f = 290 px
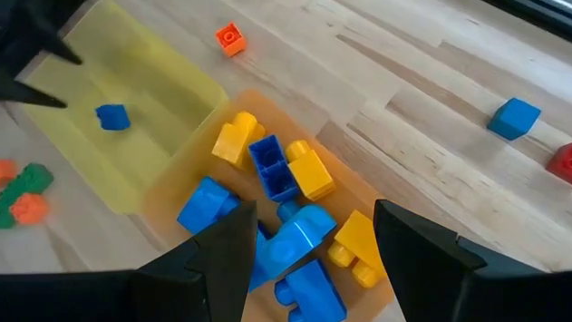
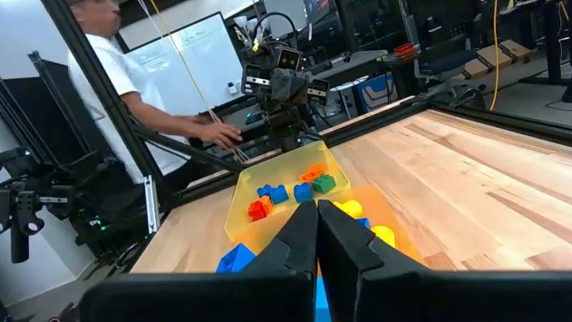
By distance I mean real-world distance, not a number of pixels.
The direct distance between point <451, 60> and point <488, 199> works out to three thousand forty-seven millimetres.
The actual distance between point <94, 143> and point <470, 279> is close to two thousand nine hundred seven millimetres.
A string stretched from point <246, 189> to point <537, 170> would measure four hundred seventy-four millimetres.
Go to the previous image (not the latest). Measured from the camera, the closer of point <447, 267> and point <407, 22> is point <447, 267>.
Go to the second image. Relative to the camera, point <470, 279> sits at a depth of thirty-five millimetres.
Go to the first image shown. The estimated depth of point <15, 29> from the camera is three hundred seven millimetres.
